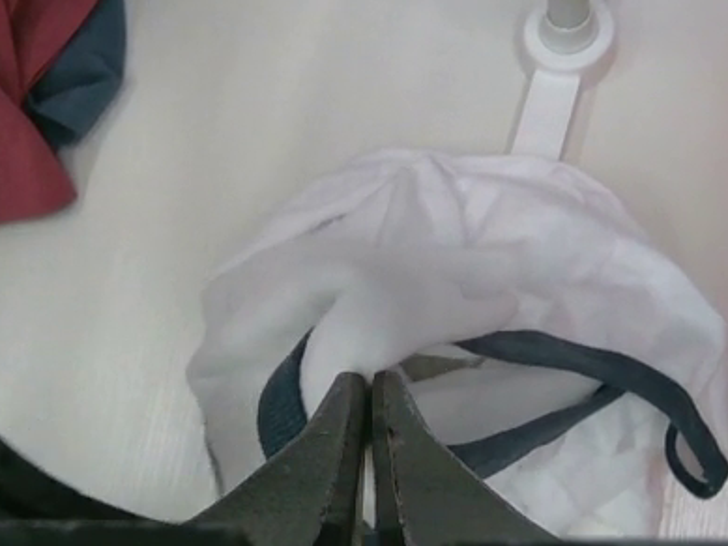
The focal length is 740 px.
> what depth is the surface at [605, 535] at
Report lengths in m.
0.373 metres
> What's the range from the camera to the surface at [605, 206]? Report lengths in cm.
40.0 centimetres
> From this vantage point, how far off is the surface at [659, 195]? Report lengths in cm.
43.8 centimetres
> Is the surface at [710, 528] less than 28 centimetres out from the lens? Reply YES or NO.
NO
